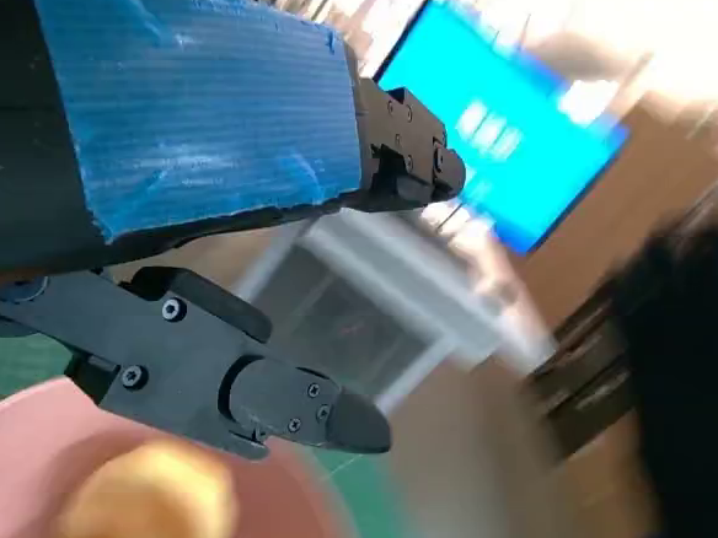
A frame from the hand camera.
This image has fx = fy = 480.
the spot at pixel (636, 132) range from camera (m):
3.42
the spot at pixel (531, 278) / the spot at pixel (355, 252) distance (m):
2.91
depth at the spot at pixel (531, 278) (m):
3.72
the spot at pixel (355, 252) depth (m):
1.15
larger camera distance the spot at pixel (346, 254) or the spot at pixel (454, 527):
spot at pixel (454, 527)
depth of the spot at pixel (561, 135) (m):
1.15
measured depth of the spot at pixel (514, 227) (m):
1.24
Distance (the spot at pixel (454, 527), the spot at pixel (346, 254)) (m):
1.22
